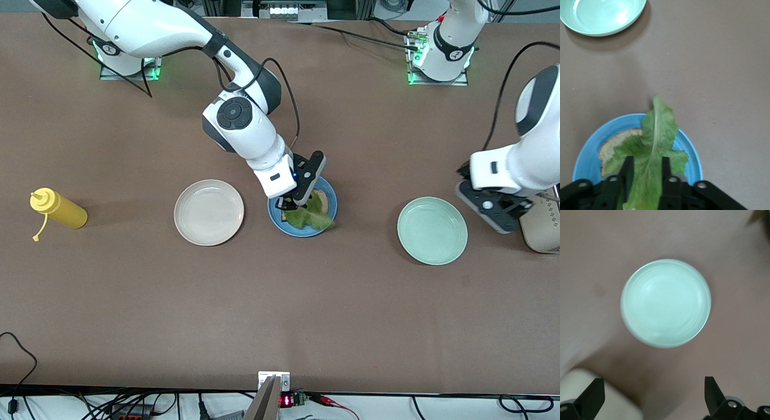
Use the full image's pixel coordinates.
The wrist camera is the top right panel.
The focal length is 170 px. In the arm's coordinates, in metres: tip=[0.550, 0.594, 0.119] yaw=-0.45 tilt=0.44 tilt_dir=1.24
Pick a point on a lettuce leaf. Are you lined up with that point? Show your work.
Lettuce leaf: pixel (653, 148)
Where the gripper would land: (655, 165)
Offset right in the image ≈ -0.001 m
Offset up in the image ≈ 0.024 m
Image right, in the arm's axes = (cos(yaw), sin(yaw)) = (cos(-0.45), sin(-0.45)) = (0.900, -0.435)
Image up, in the arm's axes = (-sin(yaw), cos(yaw)) = (0.435, 0.900)
Move = offset right · image right + offset up · image up = -0.001 · (0.900, -0.435) + 0.024 · (0.435, 0.900) = (0.010, 0.022) m
New position = tip + move = (0.550, 0.594) + (0.010, 0.022) = (0.560, 0.616) m
Distance to move = √(0.010² + 0.022²) = 0.024 m
Lined up (within 0.02 m)? 0.024 ≥ 0.02, so no
